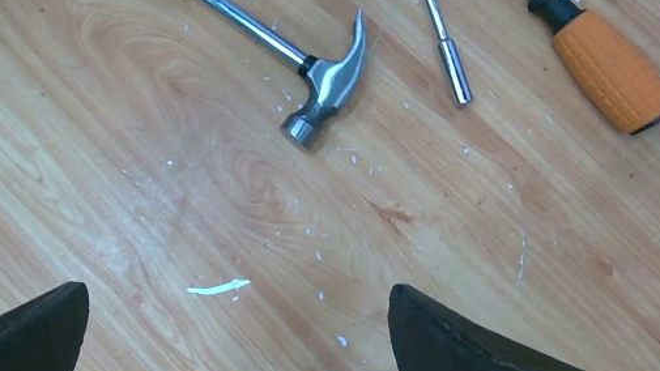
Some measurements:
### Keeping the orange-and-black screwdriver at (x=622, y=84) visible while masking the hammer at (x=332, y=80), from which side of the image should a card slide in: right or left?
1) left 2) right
1)

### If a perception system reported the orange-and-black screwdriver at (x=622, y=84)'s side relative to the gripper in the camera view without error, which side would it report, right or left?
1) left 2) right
2)

